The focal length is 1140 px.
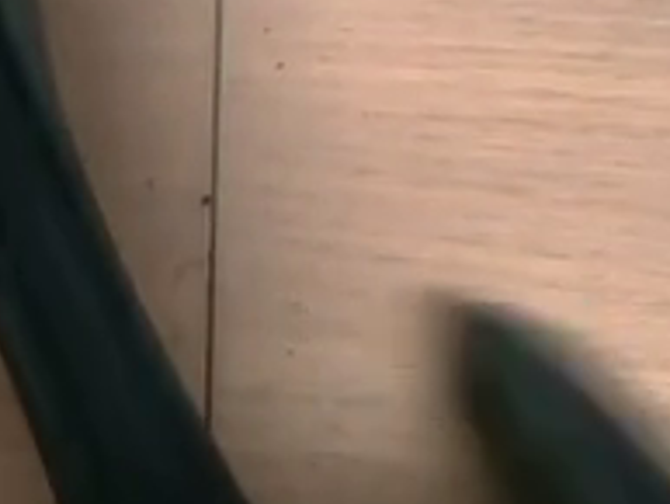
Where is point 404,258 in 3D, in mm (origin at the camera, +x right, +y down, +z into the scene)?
(8, 1, 153)

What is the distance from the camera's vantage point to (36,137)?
0.130 m

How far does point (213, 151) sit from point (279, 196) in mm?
11

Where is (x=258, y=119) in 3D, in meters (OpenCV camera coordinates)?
(-0.011, -0.018, 0.157)

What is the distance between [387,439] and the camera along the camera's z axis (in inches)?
5.61

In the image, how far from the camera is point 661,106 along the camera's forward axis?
16.8 cm

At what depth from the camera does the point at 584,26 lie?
0.170 metres

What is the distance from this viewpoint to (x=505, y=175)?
0.524ft

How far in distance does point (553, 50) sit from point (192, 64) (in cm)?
4.8

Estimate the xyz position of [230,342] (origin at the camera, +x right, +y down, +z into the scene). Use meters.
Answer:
(-0.013, 0.011, 0.144)

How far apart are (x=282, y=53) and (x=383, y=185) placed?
0.076 ft

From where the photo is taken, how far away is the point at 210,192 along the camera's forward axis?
0.151 metres

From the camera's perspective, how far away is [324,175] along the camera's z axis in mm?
155

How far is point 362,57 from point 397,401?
1.89 inches

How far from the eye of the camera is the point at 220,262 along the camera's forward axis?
0.485 ft

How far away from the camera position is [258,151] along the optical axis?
0.509 ft
